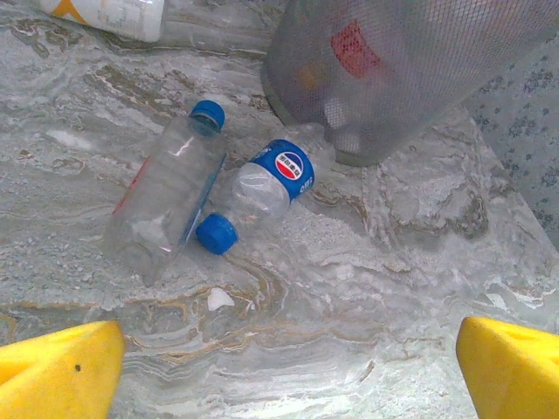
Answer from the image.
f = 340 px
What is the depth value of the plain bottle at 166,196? Approx. 9.4 inches.
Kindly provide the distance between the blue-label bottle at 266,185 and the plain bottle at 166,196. Approx. 3.2 inches.
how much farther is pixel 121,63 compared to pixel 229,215 Approx. 2.5 inches.
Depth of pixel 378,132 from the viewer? Approx. 14.2 inches.
